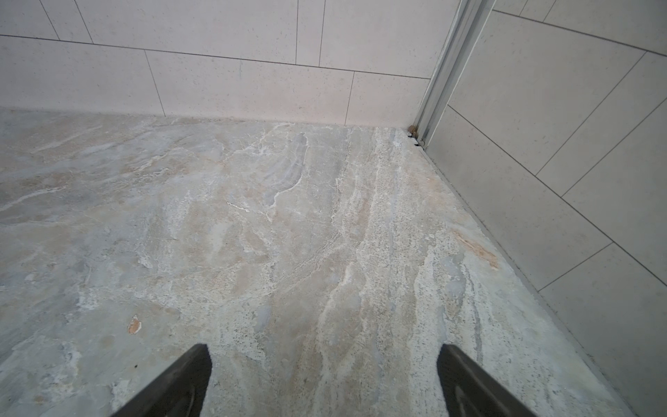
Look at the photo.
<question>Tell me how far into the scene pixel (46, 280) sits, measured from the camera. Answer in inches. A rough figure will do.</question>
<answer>I'd say 7 in.</answer>
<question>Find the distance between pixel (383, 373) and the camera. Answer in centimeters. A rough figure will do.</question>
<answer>About 16 cm from the camera.</answer>
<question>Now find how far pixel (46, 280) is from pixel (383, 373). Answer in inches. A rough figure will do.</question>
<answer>Just about 10 in.</answer>
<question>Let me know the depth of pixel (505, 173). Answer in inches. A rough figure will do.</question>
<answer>Roughly 12 in.</answer>
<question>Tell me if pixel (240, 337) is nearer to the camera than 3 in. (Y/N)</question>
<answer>N</answer>
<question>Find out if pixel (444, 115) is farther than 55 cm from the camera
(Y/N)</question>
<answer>N</answer>
